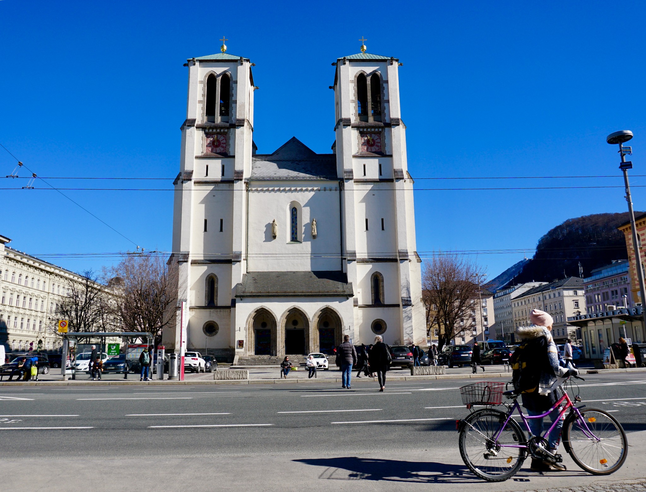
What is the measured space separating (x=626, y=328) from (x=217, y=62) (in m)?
37.9

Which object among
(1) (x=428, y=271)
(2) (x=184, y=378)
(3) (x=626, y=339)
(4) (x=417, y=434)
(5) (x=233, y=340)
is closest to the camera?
(4) (x=417, y=434)

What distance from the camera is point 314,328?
1548 inches

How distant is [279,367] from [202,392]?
20.3 metres

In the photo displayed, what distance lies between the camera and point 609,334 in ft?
95.8

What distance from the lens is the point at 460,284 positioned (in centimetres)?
4934

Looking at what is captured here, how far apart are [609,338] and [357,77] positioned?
29831mm

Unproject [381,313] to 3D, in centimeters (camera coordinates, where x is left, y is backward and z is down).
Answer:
(-475, -4066, 549)

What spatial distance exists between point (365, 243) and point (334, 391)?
2770cm

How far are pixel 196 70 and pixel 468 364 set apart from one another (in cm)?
3343

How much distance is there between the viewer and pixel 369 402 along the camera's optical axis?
11430 millimetres

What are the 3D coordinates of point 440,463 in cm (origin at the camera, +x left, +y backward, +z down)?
(-133, -570, 247)

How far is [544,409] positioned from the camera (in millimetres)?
5262

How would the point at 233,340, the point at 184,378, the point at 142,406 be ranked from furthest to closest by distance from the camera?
the point at 233,340 > the point at 184,378 > the point at 142,406

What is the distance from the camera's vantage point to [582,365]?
1062 inches

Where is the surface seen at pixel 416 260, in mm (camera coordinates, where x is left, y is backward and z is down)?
(-7795, -41812, 1192)

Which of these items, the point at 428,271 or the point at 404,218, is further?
the point at 428,271

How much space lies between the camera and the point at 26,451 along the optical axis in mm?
6816

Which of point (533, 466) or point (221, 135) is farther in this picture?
point (221, 135)

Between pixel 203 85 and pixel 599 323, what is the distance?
36095 mm

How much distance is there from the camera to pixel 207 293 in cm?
4081

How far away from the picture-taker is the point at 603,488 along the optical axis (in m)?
4.73

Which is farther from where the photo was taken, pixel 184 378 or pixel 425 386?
pixel 184 378
